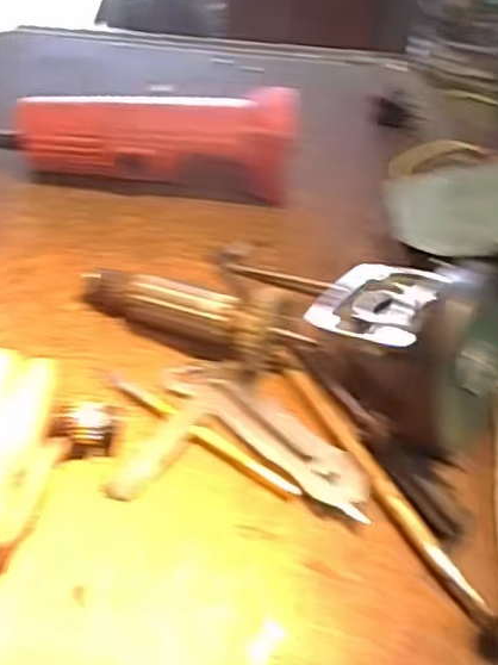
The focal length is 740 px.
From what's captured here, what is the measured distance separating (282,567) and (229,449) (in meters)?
0.07

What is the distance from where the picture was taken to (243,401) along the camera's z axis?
0.44 metres

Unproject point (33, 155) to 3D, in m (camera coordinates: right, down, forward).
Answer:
(-0.159, -0.130, 0.534)

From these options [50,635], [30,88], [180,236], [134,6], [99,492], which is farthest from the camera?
[134,6]

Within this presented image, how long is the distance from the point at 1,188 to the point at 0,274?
76mm

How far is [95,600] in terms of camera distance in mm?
364

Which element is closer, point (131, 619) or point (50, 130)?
point (131, 619)

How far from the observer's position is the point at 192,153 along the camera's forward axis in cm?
53.1

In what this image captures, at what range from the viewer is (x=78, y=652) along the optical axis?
1.143 feet

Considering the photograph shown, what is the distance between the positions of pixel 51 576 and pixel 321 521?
0.458 ft

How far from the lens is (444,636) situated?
36.8 centimetres

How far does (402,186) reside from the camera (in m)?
0.58

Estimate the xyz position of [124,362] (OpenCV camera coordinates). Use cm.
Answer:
(-7.6, 1.8, 45.0)

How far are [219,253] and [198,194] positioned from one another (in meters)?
0.06

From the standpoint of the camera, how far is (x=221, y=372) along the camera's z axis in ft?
1.48

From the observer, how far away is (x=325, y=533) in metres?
0.39

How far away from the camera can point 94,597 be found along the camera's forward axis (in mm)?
365

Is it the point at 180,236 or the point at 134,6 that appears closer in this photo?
the point at 180,236

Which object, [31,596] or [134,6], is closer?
[31,596]

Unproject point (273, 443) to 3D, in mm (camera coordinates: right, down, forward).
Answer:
(13, 62, 422)

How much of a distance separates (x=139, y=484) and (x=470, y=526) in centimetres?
17.4

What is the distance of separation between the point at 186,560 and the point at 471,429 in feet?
0.57

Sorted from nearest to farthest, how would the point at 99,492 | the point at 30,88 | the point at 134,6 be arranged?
the point at 99,492 < the point at 30,88 < the point at 134,6
